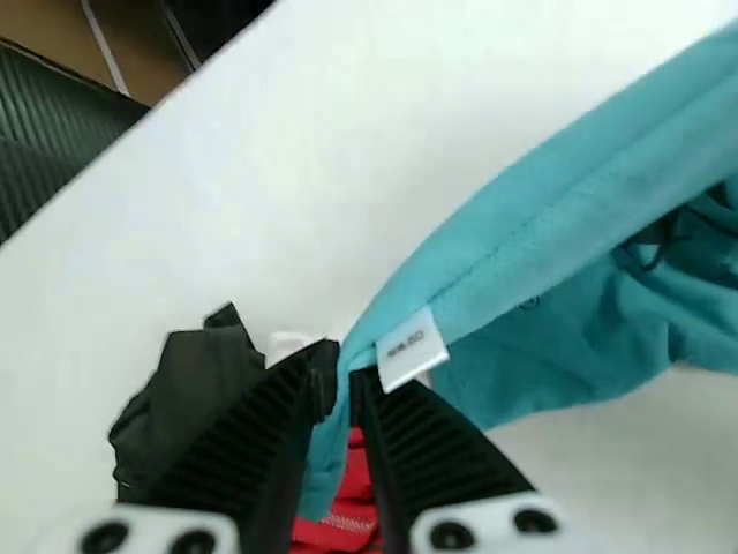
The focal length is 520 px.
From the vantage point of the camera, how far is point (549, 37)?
12.63 inches

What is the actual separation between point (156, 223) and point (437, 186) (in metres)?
0.24

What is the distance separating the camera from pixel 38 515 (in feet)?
1.48

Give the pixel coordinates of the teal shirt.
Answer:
[554,264]

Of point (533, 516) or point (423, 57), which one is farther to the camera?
point (423, 57)

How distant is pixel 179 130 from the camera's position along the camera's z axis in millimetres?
434

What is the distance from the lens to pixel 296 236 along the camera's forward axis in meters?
0.38

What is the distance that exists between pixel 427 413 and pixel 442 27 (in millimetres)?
317

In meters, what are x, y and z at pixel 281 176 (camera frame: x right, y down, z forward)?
(-0.065, -0.074, 0.390)

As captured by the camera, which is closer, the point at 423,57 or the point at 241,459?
the point at 241,459

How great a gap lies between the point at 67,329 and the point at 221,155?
0.694 feet

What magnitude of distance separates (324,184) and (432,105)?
9.2 cm

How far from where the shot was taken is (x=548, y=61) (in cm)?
32.0

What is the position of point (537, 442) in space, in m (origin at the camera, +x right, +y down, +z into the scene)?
(0.097, 0.096, 0.300)

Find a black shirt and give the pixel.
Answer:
(190,388)

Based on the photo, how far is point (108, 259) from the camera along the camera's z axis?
0.45 metres

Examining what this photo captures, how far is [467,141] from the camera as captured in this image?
33.5 cm

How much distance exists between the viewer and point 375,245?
35.3 centimetres

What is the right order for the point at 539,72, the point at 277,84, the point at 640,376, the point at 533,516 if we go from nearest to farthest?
1. the point at 533,516
2. the point at 640,376
3. the point at 539,72
4. the point at 277,84
